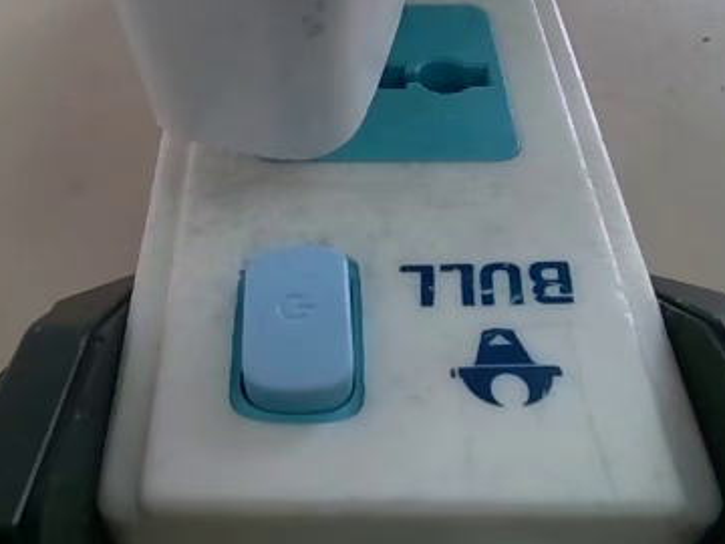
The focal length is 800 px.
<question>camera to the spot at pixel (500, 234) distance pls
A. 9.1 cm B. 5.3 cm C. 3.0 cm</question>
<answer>A</answer>
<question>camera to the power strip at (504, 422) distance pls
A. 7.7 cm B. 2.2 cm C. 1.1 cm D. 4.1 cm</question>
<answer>A</answer>
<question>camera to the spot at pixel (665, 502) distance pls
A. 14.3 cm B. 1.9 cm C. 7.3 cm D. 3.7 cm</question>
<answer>C</answer>
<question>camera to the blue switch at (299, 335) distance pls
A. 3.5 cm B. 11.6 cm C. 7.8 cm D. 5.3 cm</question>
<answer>C</answer>
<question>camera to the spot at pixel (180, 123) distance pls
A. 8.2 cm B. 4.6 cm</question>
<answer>A</answer>
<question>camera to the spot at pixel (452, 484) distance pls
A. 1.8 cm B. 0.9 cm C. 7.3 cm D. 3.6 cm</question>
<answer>C</answer>
